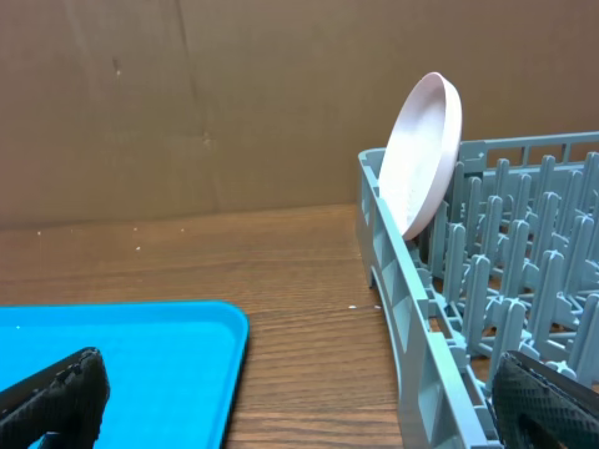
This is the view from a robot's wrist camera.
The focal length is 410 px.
1. Is it more than 100 cm from the camera to the surface at (10, 246)? Return a boolean.
False
2. Report the point-to-point distance between the surface at (4, 223) and the surface at (184, 377). Tell me briefly.
Roughly 53.7 cm.
3. How far does the surface at (4, 251) lie from the point of view of this shot? Answer in a sentence.
The camera is 59.4 cm from the surface at (4, 251).
4. How far back from the surface at (407, 55) is the surface at (4, 223) along the optical axis? Answer in a sentence.
The surface at (4, 223) is 12.6 cm farther back.
5. When you look at this photo, can you tell me which of the two, the surface at (184, 377) or the surface at (29, 220), is positioned farther away from the camera that took it? Tell me briefly.
The surface at (29, 220), I'd say.
